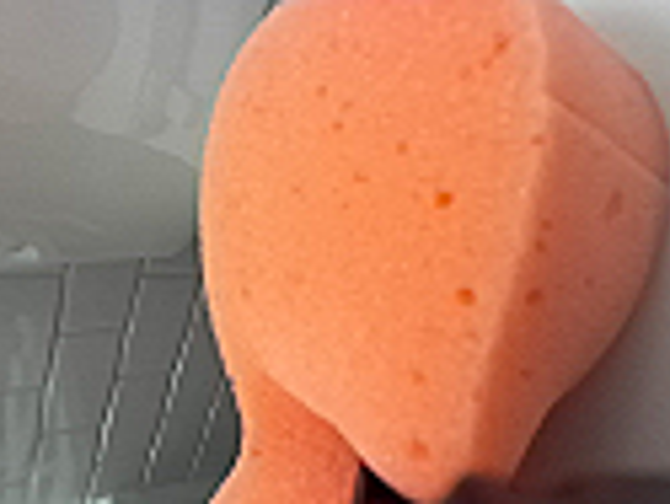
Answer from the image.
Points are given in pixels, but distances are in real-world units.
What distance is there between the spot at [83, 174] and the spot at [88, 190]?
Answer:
Around 0.012 m.
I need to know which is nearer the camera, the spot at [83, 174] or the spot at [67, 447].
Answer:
The spot at [83, 174].
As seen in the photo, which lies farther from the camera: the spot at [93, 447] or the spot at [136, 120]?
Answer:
The spot at [93, 447].
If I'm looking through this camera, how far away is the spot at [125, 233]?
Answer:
Around 0.341 m.
